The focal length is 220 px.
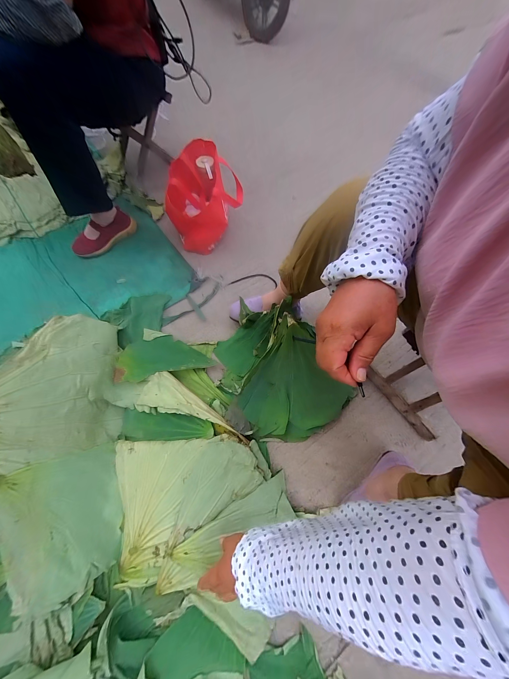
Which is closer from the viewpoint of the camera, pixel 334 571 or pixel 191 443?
pixel 334 571

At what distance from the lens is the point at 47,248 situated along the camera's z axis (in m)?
0.915

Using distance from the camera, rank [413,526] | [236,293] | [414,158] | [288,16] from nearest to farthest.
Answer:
1. [413,526]
2. [414,158]
3. [236,293]
4. [288,16]

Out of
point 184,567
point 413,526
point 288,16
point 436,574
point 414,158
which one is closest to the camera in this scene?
point 436,574

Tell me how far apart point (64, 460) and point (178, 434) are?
0.243 m

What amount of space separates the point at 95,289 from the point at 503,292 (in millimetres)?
1022

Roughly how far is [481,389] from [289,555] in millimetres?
306

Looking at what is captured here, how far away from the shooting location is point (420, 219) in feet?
0.884

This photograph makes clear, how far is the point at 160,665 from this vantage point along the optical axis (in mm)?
463

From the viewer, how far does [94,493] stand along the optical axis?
0.521m

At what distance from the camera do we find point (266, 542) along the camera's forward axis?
0.349m

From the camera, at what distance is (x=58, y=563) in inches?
18.24

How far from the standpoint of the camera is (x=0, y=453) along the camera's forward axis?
1.454ft

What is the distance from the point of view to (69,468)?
19.52 inches

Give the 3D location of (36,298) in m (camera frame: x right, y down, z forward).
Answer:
(-0.863, -0.164, 0.871)

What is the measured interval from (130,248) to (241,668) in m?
1.263

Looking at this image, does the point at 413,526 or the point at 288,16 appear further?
the point at 288,16

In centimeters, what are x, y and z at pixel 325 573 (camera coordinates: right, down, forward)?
(7.8, 25.4, 23.9)

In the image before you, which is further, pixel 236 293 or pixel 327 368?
pixel 236 293

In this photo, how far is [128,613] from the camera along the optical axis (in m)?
0.503

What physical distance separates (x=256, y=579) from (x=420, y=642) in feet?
0.757

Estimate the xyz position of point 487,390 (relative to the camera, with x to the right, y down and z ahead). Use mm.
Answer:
(204, 45, 193)

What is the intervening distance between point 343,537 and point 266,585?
5.94 inches
